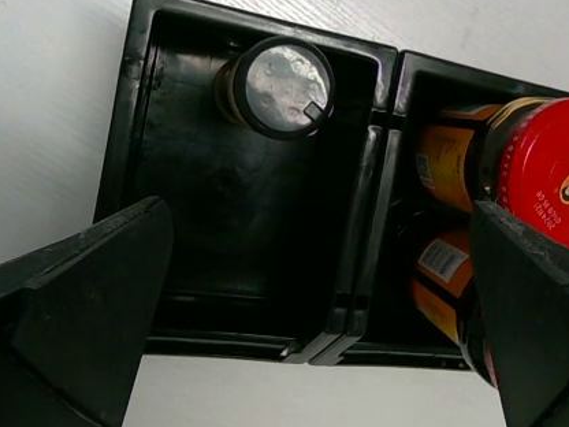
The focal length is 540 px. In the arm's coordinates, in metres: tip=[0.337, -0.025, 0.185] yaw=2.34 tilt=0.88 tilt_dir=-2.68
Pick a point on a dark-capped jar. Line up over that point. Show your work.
Dark-capped jar: at (282, 86)
Where the gripper would land: (228, 162)
Gap right in the image: about 0.006 m
Gap up in the image: about 0.038 m
Image right, in the arm's axes = (cos(yaw), sin(yaw)) = (cos(2.34), sin(2.34)) = (-0.696, 0.718)
Image up, in the arm's axes = (-sin(yaw), cos(yaw)) = (-0.718, -0.696)
Move = gap right * image right + gap up * image up = 0.006 * (-0.696, 0.718) + 0.038 * (-0.718, -0.696) = (-0.031, -0.022) m
Goal = tip + move = (0.337, -0.025) + (-0.031, -0.022) = (0.306, -0.047) m
Distance to move = sqrt((-0.031)^2 + (-0.022)^2) = 0.038 m
Already lined up (within 0.02 m)? 0.038 >= 0.02, so no
